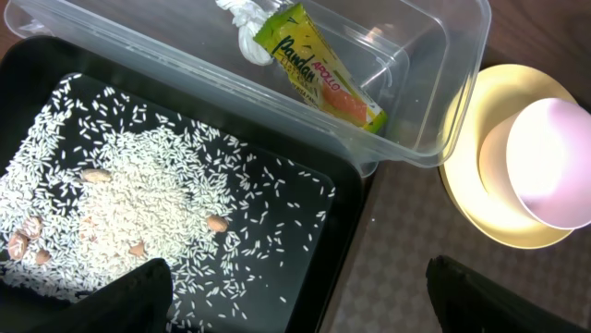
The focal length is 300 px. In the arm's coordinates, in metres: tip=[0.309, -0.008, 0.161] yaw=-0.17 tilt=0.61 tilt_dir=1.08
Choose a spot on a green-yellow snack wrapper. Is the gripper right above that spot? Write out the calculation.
Green-yellow snack wrapper: pixel (290, 38)
Going straight down, the gripper lands at: (252, 228)
Error right in the image ≈ 0.021 m
Error up in the image ≈ 0.149 m
Image right, in the arm's axes = (cos(yaw), sin(yaw)) = (cos(-0.17), sin(-0.17)) = (0.986, -0.169)
Image up, in the arm's axes = (-sin(yaw), cos(yaw)) = (0.169, 0.986)
Move = error right * image right + error up * image up = 0.021 * (0.986, -0.169) + 0.149 * (0.169, 0.986) = (0.046, 0.143) m
Goal = tip + move = (0.309, -0.008) + (0.046, 0.143) = (0.355, 0.135) m
Length of the move = sqrt(0.046^2 + 0.143^2) = 0.150 m
Lined up (within 0.02 m)? 0.150 >= 0.02, so no
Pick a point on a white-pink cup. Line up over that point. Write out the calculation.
White-pink cup: pixel (534, 166)
Going straight down, the gripper lands at: (252, 228)
Error right in the image ≈ 0.275 m
Error up in the image ≈ 0.061 m
Image right, in the arm's axes = (cos(yaw), sin(yaw)) = (cos(-0.17), sin(-0.17)) = (0.986, -0.169)
Image up, in the arm's axes = (-sin(yaw), cos(yaw)) = (0.169, 0.986)
Move = error right * image right + error up * image up = 0.275 * (0.986, -0.169) + 0.061 * (0.169, 0.986) = (0.281, 0.014) m
Goal = tip + move = (0.309, -0.008) + (0.281, 0.014) = (0.590, 0.006) m
Length of the move = sqrt(0.281^2 + 0.014^2) = 0.281 m
Lined up already (within 0.02 m)? 0.281 >= 0.02, so no
